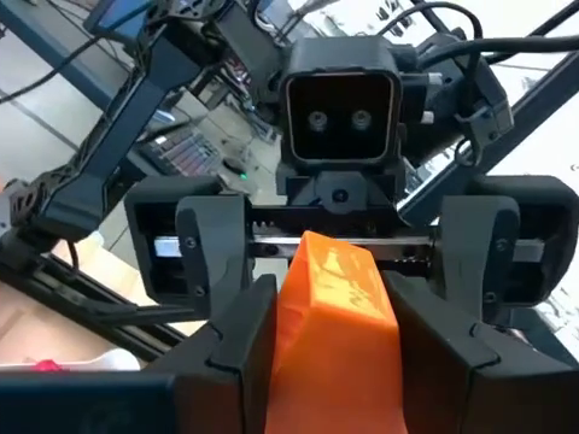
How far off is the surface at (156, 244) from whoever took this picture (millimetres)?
173 millimetres
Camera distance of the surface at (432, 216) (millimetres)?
534 millimetres
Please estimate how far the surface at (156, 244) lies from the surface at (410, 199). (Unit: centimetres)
43.1 centimetres
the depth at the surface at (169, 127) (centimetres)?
109.5 centimetres
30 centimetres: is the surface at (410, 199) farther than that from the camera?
yes
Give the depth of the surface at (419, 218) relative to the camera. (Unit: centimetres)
53.7 centimetres
